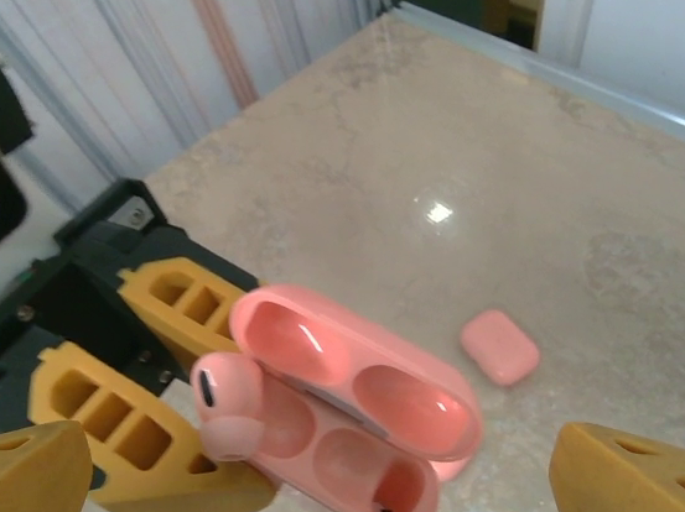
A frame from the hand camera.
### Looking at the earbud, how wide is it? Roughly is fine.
About 14mm

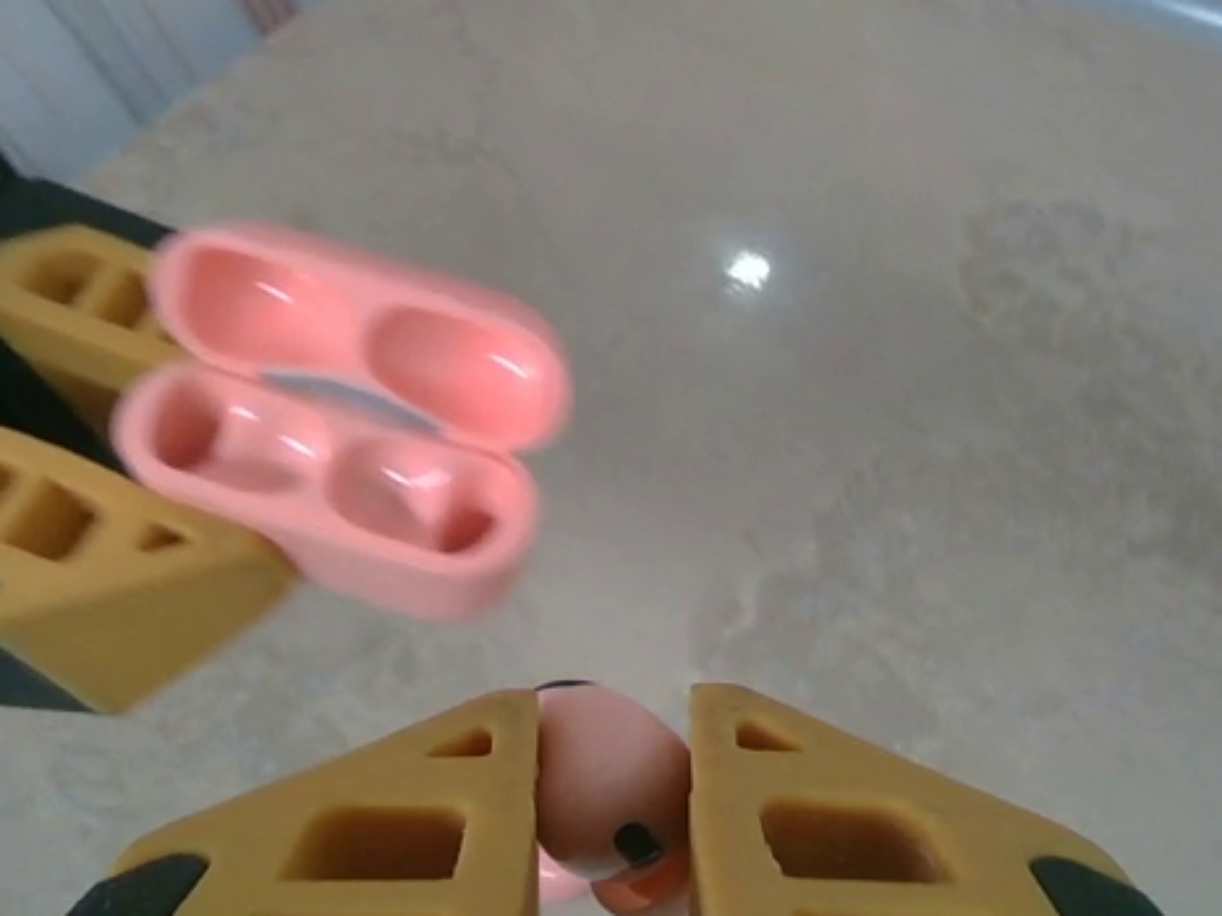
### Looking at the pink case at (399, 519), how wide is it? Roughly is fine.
About 55mm

